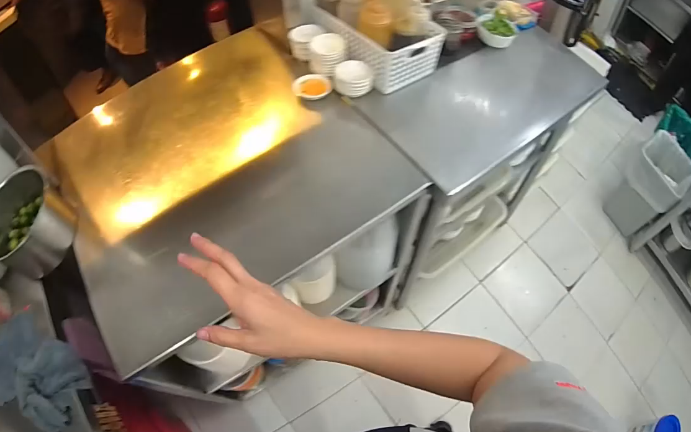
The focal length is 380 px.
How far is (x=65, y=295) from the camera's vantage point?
0.849 meters

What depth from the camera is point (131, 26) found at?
58.43 inches

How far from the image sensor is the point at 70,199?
0.622 metres

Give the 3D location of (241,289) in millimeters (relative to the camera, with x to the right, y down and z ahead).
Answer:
(-92, 64, 325)

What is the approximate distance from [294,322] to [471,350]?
0.582ft

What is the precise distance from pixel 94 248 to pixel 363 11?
2.202 feet

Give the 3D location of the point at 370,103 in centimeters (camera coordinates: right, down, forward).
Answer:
(5.3, -23.1, 75.9)

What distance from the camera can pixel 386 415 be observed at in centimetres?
115.2

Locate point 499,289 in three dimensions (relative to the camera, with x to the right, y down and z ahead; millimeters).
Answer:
(607, 278, 1396)

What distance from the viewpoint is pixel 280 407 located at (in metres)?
1.160

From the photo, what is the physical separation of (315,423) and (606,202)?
157.6cm

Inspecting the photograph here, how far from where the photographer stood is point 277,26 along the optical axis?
31.03 inches

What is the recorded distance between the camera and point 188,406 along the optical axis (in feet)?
3.645

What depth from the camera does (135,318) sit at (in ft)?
1.540

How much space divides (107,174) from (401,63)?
619 millimetres

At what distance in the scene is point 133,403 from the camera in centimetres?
89.4
